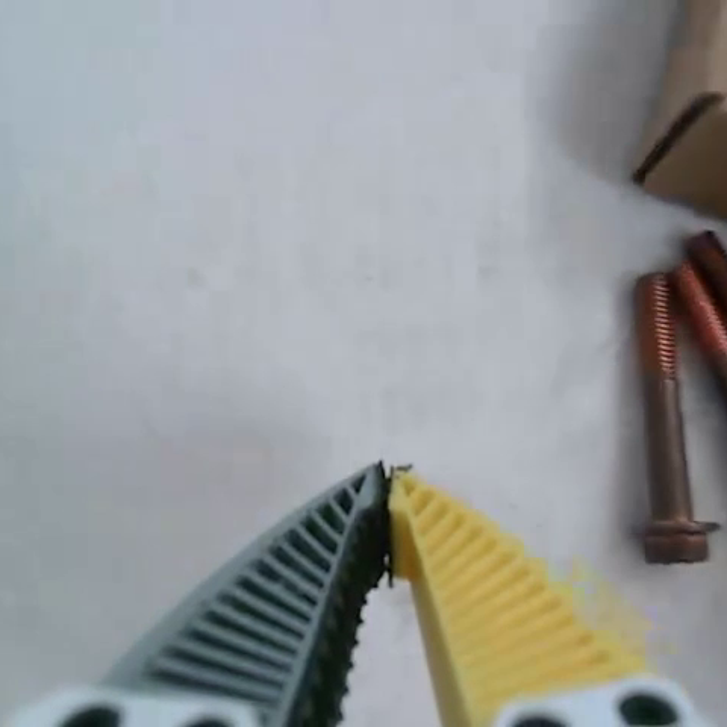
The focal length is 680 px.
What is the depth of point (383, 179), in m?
0.190
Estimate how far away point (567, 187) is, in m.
0.193
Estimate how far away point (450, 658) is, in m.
0.089
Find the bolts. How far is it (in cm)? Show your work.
Pixel: (670, 417)
Edge pixels: (672, 310), (680, 561)
Size in pixels = √((680 − 672)² + (561 − 310)²) = 251 px
Actual size ≈ 6.7 cm
Distance from the camera = focal length × actual size ÷ size in pixels = 680 × 6.7 ÷ 251 = 18.2 cm
